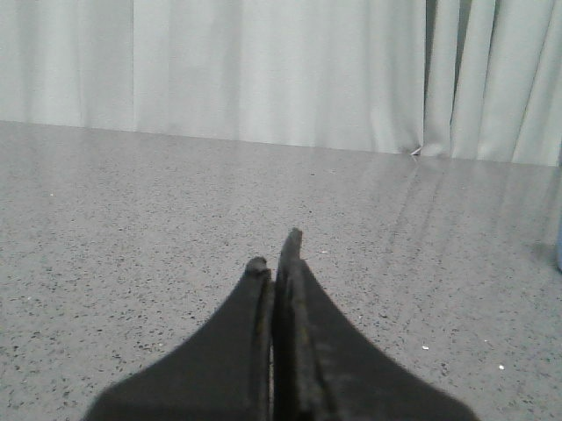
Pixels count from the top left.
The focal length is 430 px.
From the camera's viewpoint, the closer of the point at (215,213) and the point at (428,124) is the point at (215,213).
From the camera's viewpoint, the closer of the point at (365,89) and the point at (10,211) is the point at (10,211).
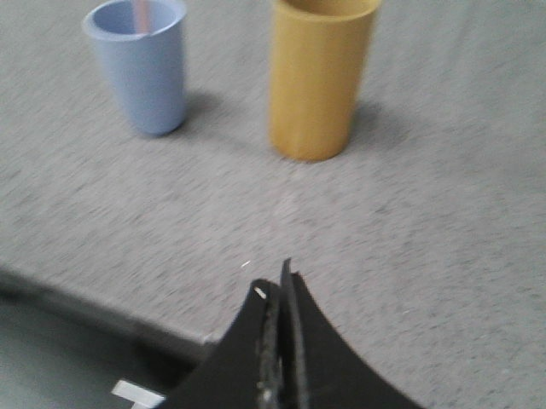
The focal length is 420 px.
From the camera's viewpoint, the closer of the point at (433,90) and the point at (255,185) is the point at (255,185).
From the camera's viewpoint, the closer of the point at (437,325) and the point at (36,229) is the point at (437,325).
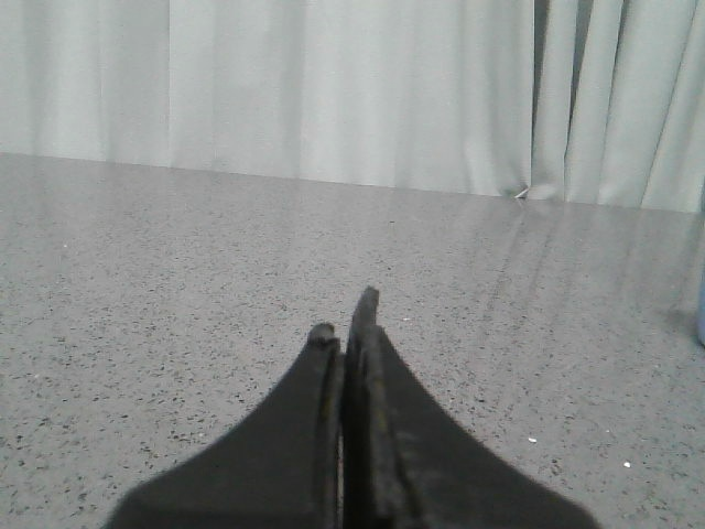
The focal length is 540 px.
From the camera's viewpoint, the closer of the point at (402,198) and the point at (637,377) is the point at (637,377).
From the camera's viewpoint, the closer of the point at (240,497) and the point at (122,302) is the point at (240,497).
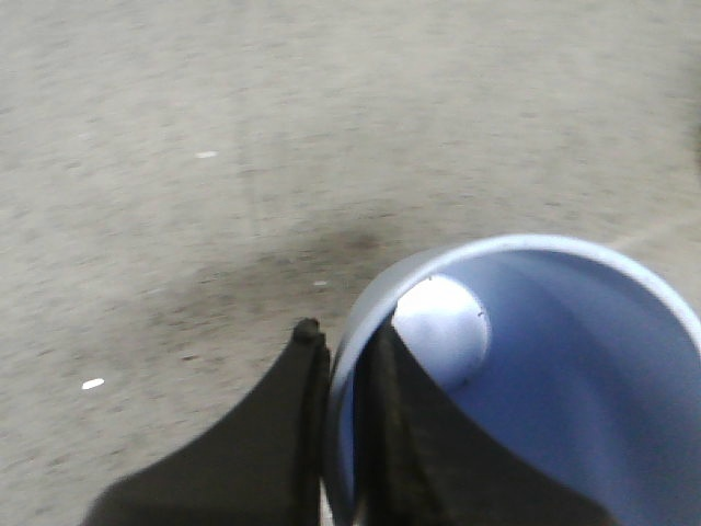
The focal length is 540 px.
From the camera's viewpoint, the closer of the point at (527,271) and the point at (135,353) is the point at (527,271).
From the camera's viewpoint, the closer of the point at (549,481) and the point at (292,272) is the point at (549,481).
